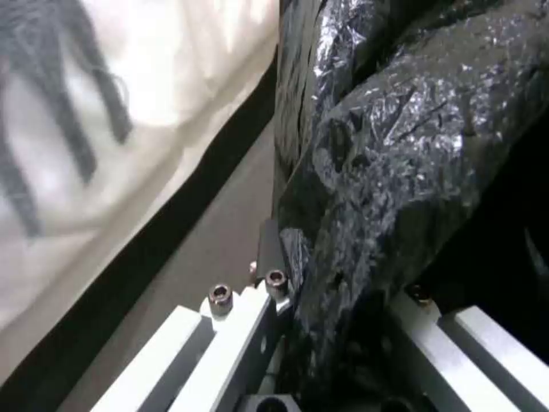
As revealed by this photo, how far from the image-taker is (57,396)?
0.299m

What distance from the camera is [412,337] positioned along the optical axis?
70 mm

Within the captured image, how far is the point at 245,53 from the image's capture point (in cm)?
44.4

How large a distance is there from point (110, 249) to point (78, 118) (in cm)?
10.5

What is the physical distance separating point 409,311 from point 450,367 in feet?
0.051

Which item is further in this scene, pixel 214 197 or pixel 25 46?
pixel 214 197

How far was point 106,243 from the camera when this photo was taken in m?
0.284

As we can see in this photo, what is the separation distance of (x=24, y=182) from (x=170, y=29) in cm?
19.1

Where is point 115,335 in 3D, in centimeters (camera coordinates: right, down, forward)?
(-20.2, 11.9, 35.3)

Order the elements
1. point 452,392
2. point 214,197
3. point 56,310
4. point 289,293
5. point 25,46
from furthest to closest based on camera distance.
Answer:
point 214,197 → point 56,310 → point 25,46 → point 289,293 → point 452,392

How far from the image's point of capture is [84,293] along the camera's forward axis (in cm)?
29.1

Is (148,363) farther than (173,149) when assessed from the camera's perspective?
No

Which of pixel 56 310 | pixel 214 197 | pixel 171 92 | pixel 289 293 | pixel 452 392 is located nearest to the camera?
pixel 452 392

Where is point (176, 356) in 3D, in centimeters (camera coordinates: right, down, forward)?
(-2.5, 2.8, 7.2)

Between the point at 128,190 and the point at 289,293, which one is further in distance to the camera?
the point at 128,190

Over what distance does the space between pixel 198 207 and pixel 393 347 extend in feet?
1.375

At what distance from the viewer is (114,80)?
26.7cm

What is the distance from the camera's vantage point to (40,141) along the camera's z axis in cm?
22.1

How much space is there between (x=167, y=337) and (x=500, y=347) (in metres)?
0.084

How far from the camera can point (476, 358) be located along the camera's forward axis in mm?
69

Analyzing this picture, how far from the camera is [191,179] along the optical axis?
437 mm

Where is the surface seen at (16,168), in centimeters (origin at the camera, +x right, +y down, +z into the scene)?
(-19.2, -2.3, 20.8)

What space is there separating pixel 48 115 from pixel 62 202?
0.174 ft
